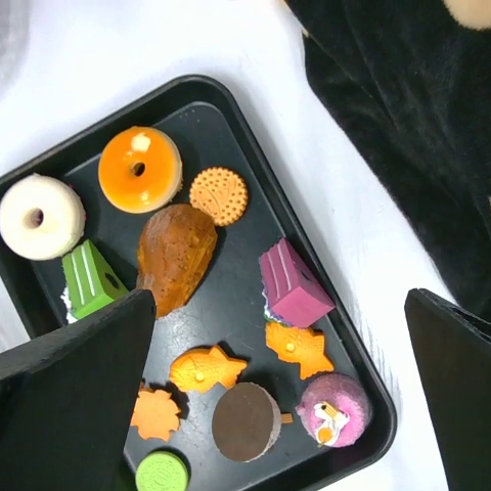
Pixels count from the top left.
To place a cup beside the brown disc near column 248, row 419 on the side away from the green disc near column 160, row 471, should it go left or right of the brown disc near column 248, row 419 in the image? right
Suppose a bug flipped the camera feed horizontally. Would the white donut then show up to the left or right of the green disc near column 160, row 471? right
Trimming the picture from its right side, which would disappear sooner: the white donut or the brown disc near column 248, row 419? the brown disc
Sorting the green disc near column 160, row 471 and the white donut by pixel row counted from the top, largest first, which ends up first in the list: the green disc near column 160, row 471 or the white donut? the green disc
